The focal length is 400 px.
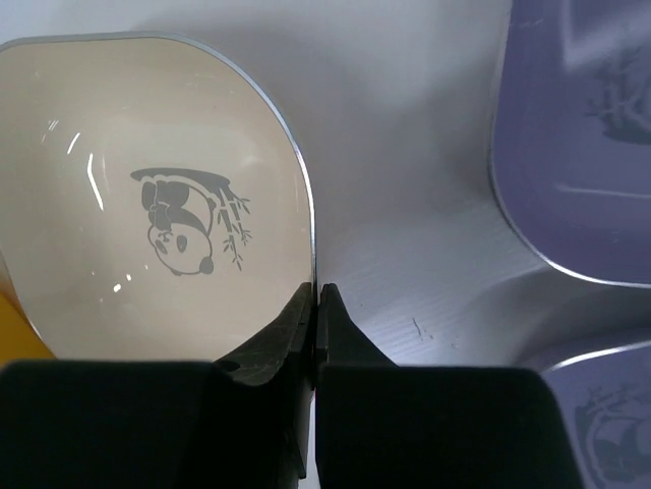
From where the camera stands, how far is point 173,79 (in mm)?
155

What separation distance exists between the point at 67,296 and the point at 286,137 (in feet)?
0.448

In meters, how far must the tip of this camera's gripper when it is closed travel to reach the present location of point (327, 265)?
0.034

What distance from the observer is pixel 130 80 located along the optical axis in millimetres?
158

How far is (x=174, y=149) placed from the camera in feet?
0.552

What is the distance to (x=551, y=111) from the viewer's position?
0.486 ft

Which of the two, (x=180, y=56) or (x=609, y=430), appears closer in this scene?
(x=180, y=56)

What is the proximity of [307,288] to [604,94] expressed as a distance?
0.424ft

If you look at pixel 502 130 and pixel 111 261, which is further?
pixel 111 261

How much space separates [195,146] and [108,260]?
7.5 centimetres

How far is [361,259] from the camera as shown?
0.586 ft

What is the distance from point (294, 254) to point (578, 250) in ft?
0.389

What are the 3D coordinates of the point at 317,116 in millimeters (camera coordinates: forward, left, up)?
(165, 7, 51)

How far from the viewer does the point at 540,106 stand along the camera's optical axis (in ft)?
0.485

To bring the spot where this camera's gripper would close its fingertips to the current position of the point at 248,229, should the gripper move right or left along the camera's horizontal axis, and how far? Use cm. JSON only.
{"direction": "left", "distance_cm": 3.1}

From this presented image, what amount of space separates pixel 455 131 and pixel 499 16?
0.043 m

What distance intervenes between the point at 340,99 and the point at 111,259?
0.432 ft

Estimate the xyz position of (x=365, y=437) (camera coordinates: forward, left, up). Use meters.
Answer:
(0.030, -0.002, -0.015)

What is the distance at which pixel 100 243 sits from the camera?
7.46 inches

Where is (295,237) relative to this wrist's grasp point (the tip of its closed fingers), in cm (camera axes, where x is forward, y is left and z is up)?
(2.3, 1.1, 2.1)

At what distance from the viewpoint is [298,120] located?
16.6 cm

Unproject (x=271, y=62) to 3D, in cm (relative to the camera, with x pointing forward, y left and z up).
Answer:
(16.1, 2.6, 7.3)

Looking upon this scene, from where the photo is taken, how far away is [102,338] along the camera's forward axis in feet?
0.653

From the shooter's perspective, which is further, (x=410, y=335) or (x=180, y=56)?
(x=410, y=335)

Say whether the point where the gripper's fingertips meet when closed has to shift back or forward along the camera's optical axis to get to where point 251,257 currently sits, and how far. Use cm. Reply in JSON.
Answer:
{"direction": "forward", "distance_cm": 2.8}
